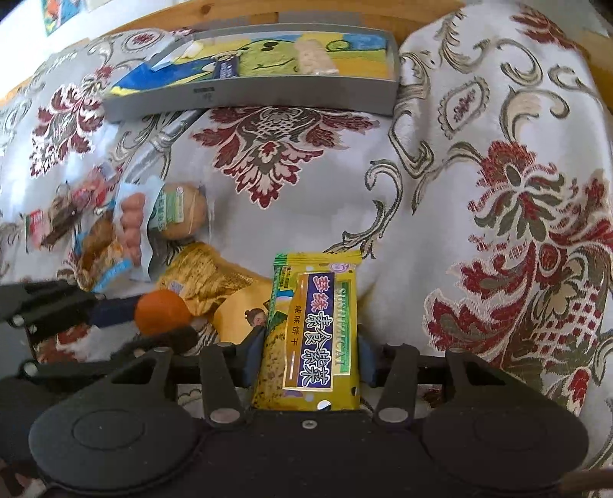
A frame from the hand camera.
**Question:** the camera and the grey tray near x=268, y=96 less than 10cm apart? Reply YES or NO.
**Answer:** NO

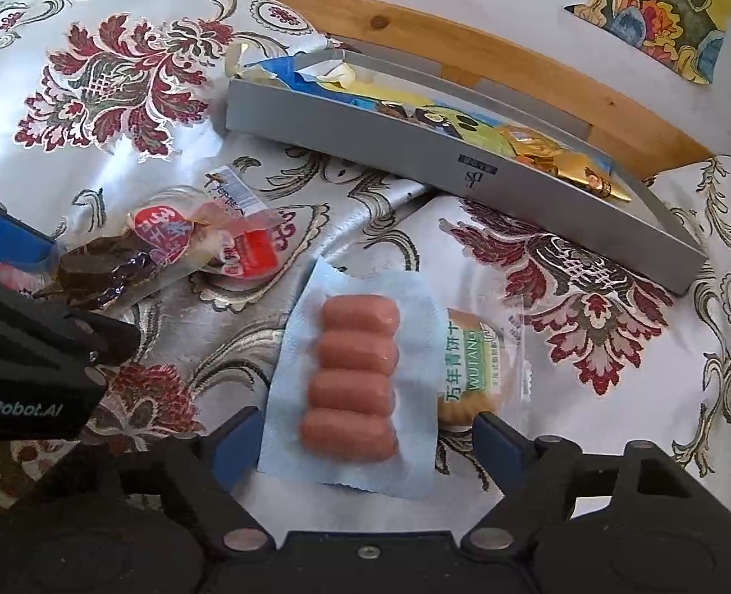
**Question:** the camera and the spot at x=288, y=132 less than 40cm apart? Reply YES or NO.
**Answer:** YES

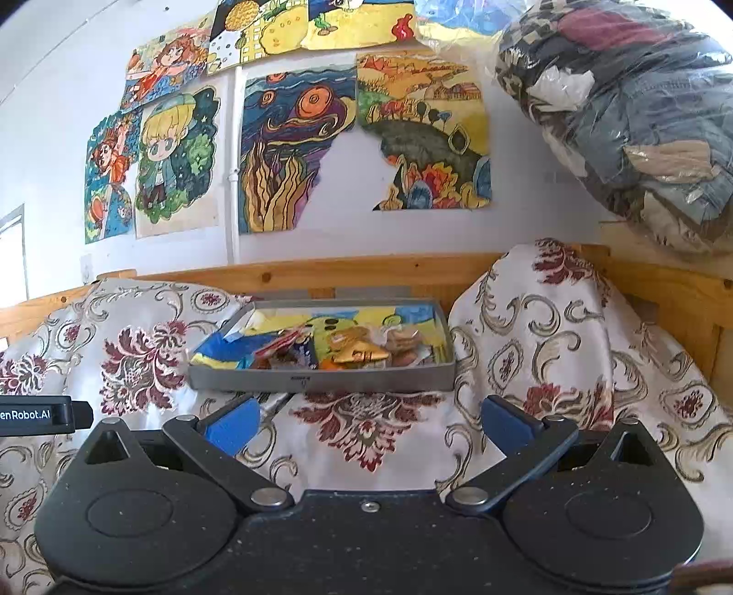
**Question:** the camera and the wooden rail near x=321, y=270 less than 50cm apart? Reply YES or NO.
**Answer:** NO

